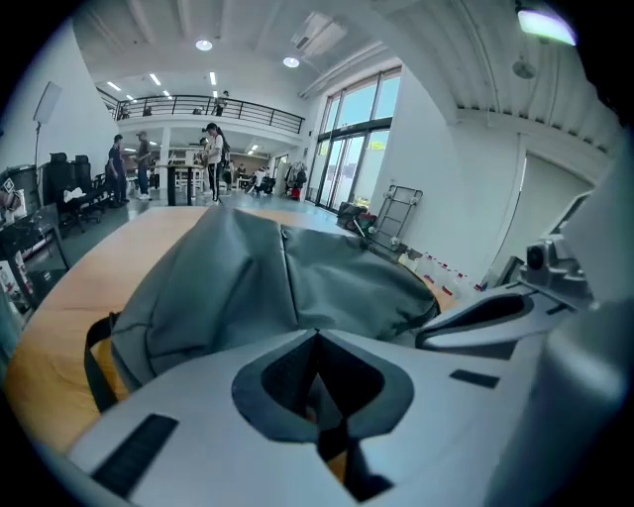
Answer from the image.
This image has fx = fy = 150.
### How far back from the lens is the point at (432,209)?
Approx. 6.5 feet.

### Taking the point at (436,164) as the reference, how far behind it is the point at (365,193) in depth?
Approx. 5.4 feet.

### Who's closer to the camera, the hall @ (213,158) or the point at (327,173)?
The hall @ (213,158).

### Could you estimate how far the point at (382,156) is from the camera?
Approx. 9.6 feet.

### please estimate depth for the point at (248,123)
Approx. 14.1 feet.

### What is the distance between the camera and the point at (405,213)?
Approx. 7.6 feet.

